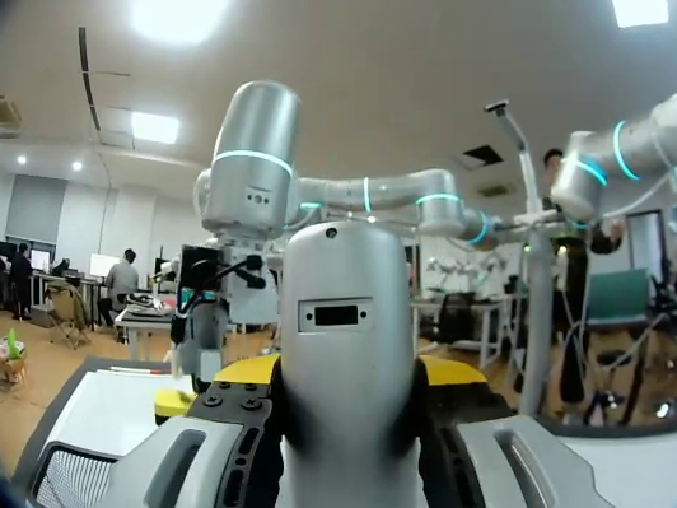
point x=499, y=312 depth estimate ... 10 feet
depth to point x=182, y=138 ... 9 feet
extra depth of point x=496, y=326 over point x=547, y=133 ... 3 feet
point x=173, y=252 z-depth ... 14 feet
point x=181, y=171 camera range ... 11 feet
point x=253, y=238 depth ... 1 foot
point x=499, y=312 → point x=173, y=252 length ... 18 feet
